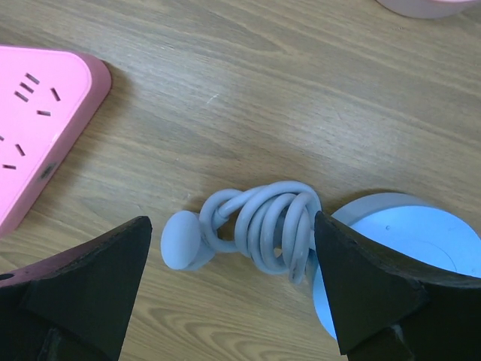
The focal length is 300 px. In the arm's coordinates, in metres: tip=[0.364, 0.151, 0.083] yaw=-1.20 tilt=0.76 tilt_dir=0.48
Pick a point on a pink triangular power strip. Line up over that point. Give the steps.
Pink triangular power strip: pixel (52, 89)
Going straight down, the gripper lands at: (236, 212)
Gap right in the picture ≈ -0.105 m
Gap up in the picture ≈ 0.071 m
Picture right, in the arm's axes = (cos(yaw), sin(yaw)) = (cos(-1.20), sin(-1.20)) = (0.362, -0.932)
Picture up, in the arm's axes = (-sin(yaw), cos(yaw)) = (0.932, 0.362)
Move = gap right × picture right + gap up × picture up = -0.105 × (0.362, -0.932) + 0.071 × (0.932, 0.362) = (0.028, 0.124) m
New position = tip + move = (0.364, 0.151) + (0.028, 0.124) = (0.392, 0.275) m
Length of the move = √(0.028² + 0.124²) = 0.127 m
Already lined up (within 0.02 m)? 0.127 ≥ 0.02, so no
